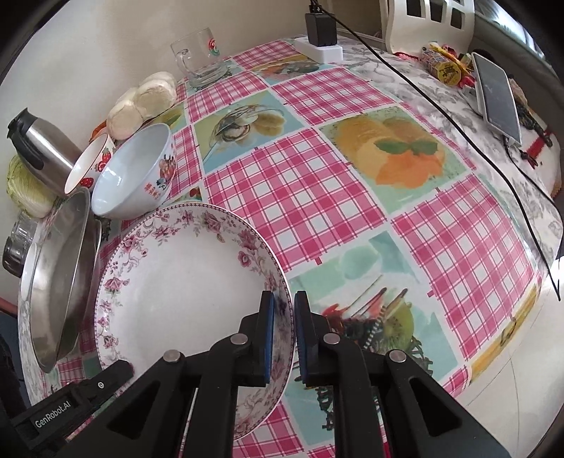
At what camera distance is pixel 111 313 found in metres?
0.144

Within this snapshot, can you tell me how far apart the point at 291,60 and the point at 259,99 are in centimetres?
15.6

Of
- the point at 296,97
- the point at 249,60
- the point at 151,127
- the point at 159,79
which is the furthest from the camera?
the point at 249,60

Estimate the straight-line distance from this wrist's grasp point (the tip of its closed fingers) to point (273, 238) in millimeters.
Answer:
51

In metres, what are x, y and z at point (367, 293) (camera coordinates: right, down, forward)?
(0.057, 0.034, 0.132)

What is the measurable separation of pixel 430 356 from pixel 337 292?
0.083m

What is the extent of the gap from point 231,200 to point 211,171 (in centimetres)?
5.1

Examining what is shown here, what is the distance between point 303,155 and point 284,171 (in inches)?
0.95

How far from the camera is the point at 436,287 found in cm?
12.0

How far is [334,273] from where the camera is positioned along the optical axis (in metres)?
0.143

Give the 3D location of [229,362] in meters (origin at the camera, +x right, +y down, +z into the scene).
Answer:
(-0.018, 0.041, 0.063)

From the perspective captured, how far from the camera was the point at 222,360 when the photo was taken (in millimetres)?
64

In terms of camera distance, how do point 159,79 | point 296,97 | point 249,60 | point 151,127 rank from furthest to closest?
point 249,60
point 159,79
point 296,97
point 151,127

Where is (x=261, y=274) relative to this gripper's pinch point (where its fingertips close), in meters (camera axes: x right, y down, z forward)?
(-0.014, -0.016, 0.007)

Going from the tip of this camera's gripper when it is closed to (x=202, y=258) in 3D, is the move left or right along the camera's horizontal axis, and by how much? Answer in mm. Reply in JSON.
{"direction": "left", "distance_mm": 62}

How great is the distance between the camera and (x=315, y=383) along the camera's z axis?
0.064 meters

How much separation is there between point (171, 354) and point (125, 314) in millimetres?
134

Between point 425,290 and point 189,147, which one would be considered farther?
point 189,147

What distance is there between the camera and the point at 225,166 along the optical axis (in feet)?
0.667

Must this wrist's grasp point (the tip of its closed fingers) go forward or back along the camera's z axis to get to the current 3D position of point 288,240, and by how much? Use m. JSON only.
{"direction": "forward", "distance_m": 0.029}

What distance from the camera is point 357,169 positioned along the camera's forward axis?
170 mm

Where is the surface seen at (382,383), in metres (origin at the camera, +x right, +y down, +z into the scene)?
(0.037, 0.052, 0.060)

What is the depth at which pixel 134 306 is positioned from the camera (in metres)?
0.155

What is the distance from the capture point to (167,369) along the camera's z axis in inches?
2.28

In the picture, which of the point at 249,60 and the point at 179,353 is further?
the point at 249,60

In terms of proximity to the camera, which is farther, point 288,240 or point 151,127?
point 151,127

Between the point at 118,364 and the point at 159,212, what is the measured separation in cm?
13.4
